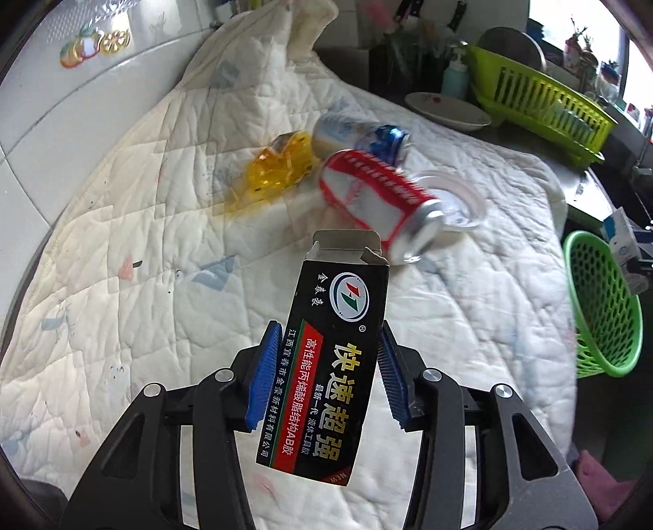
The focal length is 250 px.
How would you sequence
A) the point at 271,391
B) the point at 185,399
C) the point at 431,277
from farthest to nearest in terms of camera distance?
the point at 431,277 > the point at 271,391 > the point at 185,399

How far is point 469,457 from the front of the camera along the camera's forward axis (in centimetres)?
11.9

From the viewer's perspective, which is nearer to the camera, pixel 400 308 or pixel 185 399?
pixel 185 399

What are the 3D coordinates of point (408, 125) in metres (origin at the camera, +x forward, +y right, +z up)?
(0.350, 0.130, 0.224)

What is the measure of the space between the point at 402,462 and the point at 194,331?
0.192 meters

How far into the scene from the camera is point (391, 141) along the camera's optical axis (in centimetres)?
24.3

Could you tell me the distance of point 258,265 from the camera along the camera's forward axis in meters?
0.226

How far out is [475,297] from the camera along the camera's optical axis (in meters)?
0.191

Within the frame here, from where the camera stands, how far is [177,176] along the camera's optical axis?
244 millimetres

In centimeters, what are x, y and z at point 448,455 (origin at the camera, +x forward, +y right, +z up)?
(4.2, 2.9, -4.6)

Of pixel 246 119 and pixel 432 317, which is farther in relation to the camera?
pixel 246 119

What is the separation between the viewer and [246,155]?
270mm

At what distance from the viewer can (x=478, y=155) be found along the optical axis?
1.037 feet

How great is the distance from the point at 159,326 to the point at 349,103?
40.7cm

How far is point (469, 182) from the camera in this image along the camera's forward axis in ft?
0.914

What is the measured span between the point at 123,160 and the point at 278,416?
0.935ft

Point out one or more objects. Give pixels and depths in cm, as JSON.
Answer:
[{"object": "quilt", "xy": [143, 245], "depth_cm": 22.2}, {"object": "soap bottle", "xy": [454, 80], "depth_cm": 42.7}]

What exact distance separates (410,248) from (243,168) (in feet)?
0.694
